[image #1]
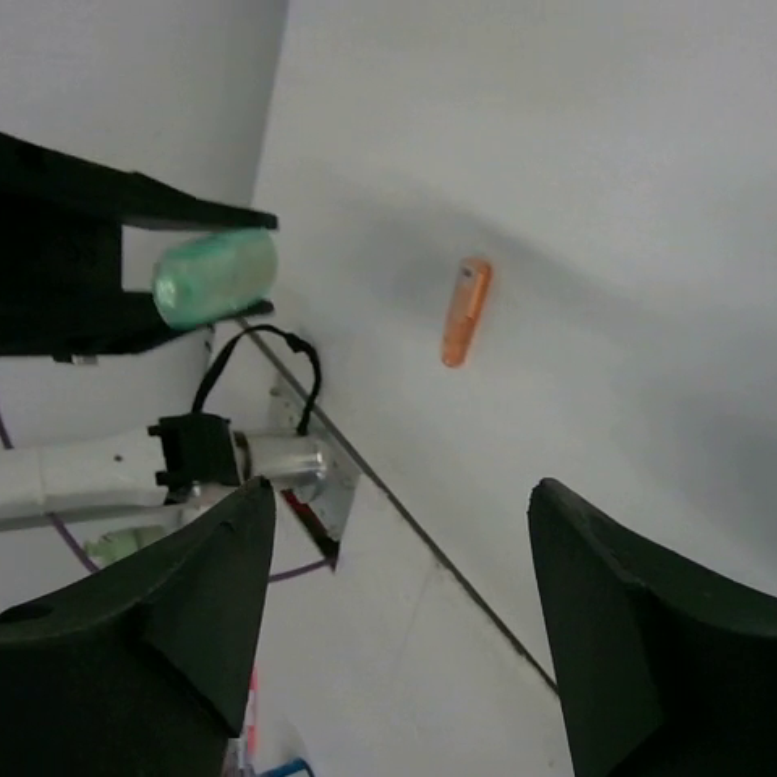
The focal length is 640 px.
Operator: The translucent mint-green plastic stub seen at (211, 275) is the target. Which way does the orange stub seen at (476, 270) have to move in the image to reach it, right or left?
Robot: left
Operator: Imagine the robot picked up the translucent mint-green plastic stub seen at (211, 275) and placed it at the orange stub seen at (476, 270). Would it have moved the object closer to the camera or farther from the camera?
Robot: farther
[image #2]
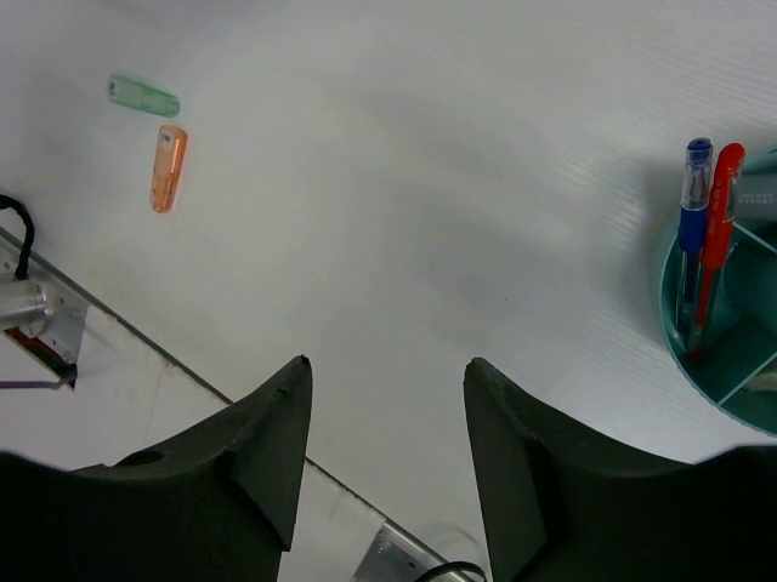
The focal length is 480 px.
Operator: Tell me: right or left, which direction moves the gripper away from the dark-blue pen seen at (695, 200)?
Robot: left
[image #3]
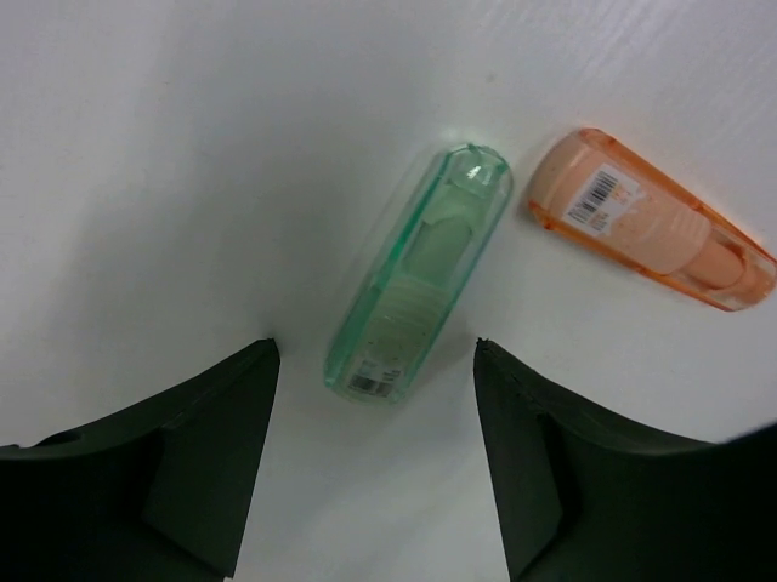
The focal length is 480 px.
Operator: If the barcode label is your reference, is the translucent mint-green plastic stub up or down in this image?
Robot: down
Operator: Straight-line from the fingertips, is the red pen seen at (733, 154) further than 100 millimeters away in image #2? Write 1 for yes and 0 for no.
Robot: 1
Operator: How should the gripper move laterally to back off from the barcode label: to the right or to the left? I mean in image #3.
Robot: left
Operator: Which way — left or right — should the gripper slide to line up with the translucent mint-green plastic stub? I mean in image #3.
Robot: right
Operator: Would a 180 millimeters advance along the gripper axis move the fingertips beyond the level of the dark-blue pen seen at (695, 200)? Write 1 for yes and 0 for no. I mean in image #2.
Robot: 1
